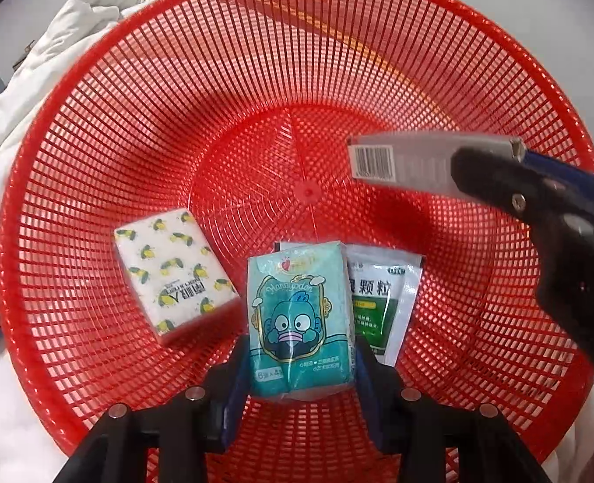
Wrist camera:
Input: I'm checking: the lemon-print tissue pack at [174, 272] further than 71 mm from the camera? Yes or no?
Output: yes
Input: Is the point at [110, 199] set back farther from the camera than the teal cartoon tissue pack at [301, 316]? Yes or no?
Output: yes
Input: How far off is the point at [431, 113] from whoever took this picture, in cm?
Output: about 18.0 cm
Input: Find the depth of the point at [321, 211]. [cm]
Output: about 18.4 cm
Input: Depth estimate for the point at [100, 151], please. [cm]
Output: about 14.6 cm
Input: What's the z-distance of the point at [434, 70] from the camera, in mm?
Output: about 160 mm
